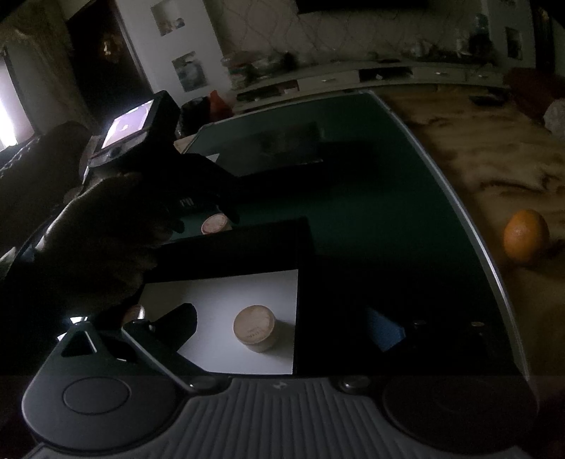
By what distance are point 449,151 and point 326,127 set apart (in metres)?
0.270

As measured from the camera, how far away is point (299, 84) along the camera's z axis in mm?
1668

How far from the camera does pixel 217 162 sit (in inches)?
17.27

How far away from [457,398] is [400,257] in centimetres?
24.1

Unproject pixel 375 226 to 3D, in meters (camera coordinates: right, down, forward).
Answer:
(0.116, -0.021, 0.307)

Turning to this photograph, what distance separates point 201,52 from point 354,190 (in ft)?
6.881

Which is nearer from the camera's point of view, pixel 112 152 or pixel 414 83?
pixel 112 152

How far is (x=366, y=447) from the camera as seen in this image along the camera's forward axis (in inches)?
1.38

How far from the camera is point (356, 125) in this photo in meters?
0.515

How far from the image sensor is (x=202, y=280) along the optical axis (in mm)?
314

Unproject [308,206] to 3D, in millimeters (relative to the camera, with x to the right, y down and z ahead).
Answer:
(40, -51, 364)

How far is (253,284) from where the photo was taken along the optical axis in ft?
0.954

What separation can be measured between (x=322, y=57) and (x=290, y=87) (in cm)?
40.0

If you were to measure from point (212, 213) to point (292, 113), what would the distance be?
41.6cm

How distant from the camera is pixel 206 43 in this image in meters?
1.606

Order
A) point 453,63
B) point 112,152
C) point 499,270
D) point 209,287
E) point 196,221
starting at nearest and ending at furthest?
1. point 112,152
2. point 499,270
3. point 209,287
4. point 196,221
5. point 453,63

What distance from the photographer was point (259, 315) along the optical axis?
233 millimetres

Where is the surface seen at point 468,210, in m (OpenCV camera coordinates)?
(0.256, -0.044, 0.291)

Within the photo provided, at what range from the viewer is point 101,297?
6.77 inches

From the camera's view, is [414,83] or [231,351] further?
[414,83]

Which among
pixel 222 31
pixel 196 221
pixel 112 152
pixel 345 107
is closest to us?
pixel 112 152

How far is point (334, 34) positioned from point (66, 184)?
215.5 centimetres

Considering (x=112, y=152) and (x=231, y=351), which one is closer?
(x=112, y=152)
